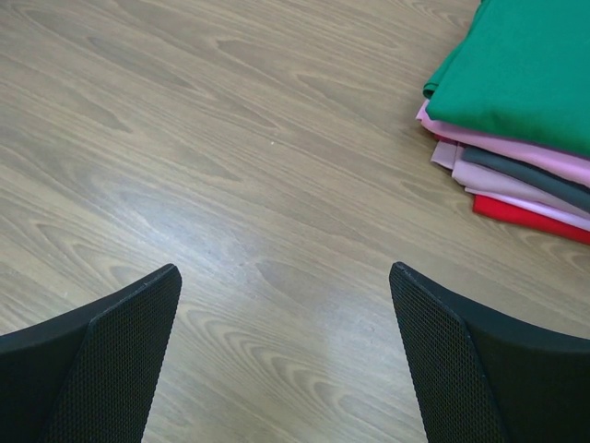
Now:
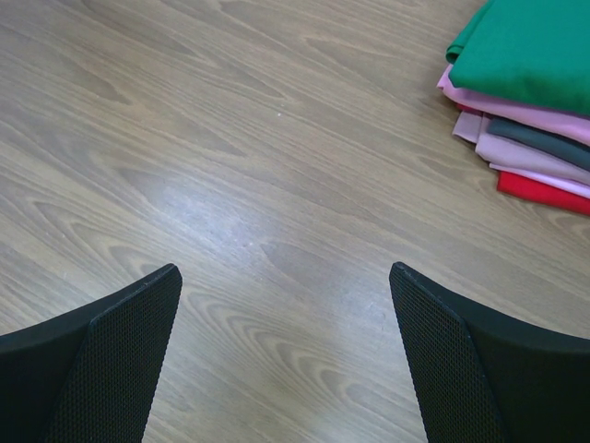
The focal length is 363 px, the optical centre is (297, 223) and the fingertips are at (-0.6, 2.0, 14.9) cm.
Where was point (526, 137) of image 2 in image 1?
[496, 164]
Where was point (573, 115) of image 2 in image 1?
[535, 145]
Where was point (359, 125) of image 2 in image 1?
[346, 152]
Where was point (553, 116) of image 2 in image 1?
[518, 146]
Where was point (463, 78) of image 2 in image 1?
[438, 112]
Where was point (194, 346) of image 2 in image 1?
[193, 362]
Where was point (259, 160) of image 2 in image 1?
[254, 184]
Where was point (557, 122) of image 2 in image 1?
[522, 151]
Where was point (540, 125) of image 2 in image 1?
[508, 153]
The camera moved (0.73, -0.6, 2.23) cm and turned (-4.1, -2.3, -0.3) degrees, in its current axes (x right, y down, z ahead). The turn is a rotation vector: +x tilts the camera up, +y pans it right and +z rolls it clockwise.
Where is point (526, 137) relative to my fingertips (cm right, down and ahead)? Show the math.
Same point in image 1: (496, 164)
Lens distortion: small
Without the rotation = (496, 164) rotated by (4.1, 2.3, 0.3) degrees = (519, 136)
Parallax in x = 519 - 526 = -7 px, too small to triangulate
Estimated depth ~ 29.6 cm
Right of the camera ~ 19.0 cm
Down from the camera ~ -7.1 cm
Offset = (right, down, depth) - fingertips = (19.0, -7.1, 29.6) - (-0.6, 2.0, 14.9) = (19.6, -9.1, 14.7) cm
Between the fingers? no
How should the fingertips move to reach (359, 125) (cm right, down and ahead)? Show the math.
Same point in image 1: (346, 152)
Lens distortion: small
Without the rotation = (346, 152) rotated by (4.1, 2.3, 0.3) degrees = (362, 124)
Parallax in x = 362 - 359 = 3 px, too small to triangulate
Estimated depth ~ 34.9 cm
Right of the camera = (x - centre x) * depth / focal length = (359 - 297) * 34.9 / 363 = 6.0 cm
Down from the camera = (y - centre y) * depth / focal length = (125 - 223) * 34.9 / 363 = -9.4 cm
Offset = (right, down, depth) - fingertips = (6.0, -9.4, 34.9) - (-0.6, 2.0, 14.9) = (6.6, -11.4, 20.0) cm
Between the fingers? no
